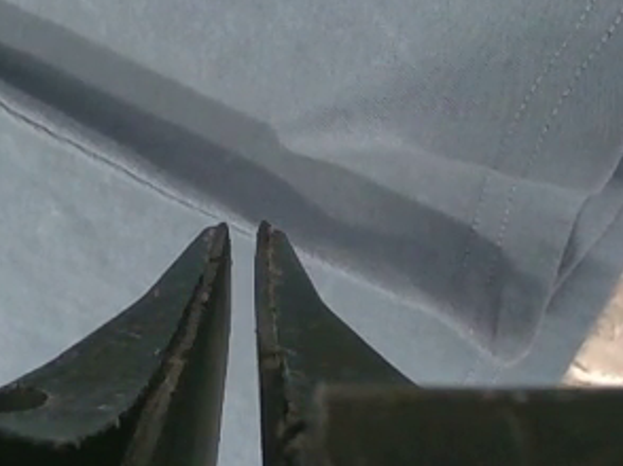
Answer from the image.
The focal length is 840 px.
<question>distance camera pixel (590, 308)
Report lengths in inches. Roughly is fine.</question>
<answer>Around 8 inches.</answer>
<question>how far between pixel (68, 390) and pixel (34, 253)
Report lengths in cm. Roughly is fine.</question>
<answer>Around 18 centimetres.</answer>
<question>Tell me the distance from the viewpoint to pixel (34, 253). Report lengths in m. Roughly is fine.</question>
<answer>Around 0.25 metres.</answer>
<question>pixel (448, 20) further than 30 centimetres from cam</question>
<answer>Nope.</answer>
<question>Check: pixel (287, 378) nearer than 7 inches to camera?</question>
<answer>Yep.</answer>
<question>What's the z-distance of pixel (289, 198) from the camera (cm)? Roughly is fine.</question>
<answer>Around 21 centimetres.</answer>
